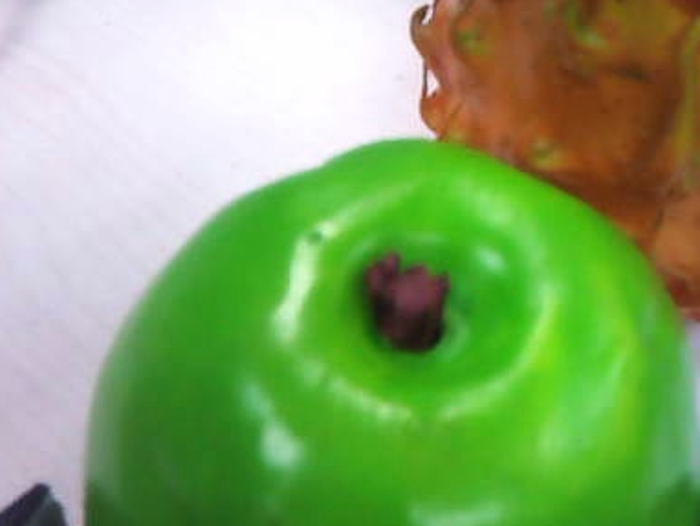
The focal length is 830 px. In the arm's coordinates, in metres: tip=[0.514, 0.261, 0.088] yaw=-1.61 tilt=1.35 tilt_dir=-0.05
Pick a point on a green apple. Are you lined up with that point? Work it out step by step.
Green apple: pixel (398, 429)
Where the gripper would land, going straight down: (383, 494)
Offset right in the image: about 0.001 m
Offset up in the image: about -0.005 m, ignoring height (the point only appears above the landing spot because of the viewpoint)
Image right, in the arm's axes = (cos(yaw), sin(yaw)) = (cos(-1.61), sin(-1.61)) = (-0.039, -0.999)
Image up, in the arm's axes = (-sin(yaw), cos(yaw)) = (0.999, -0.039)
Move = offset right * image right + offset up * image up = 0.001 * (-0.039, -0.999) + (-0.005) * (0.999, -0.039) = (-0.005, -0.001) m
Target = tip + move = (0.514, 0.261) + (-0.005, -0.001) = (0.509, 0.260) m
Distance to move = sqrt((-0.005)^2 + (-0.001)^2) = 0.005 m
Lined up (within 0.02 m)? 0.005 < 0.02, so yes
